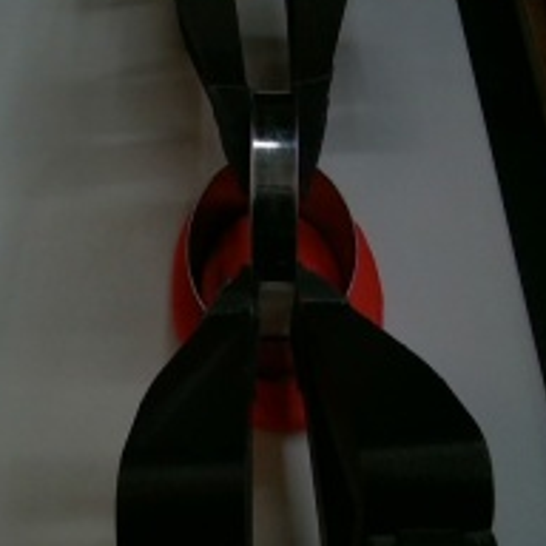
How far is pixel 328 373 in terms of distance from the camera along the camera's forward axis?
97mm

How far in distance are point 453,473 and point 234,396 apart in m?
0.041

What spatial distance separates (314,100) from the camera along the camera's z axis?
0.170 meters

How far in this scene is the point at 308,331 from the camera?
0.112 meters

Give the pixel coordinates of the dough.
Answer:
(348, 282)

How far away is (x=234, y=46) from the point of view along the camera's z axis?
0.159 m

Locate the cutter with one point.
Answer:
(280,140)

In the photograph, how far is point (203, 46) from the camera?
0.158 m

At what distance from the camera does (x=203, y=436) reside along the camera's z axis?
0.253 ft

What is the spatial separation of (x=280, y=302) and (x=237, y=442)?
0.052 m

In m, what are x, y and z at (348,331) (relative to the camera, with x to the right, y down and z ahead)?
(0.019, 0.011, 0.112)

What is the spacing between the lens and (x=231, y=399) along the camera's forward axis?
0.292ft

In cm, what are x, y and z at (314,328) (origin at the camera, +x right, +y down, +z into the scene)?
(1.0, 1.0, 11.2)

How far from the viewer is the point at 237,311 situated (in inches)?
4.77
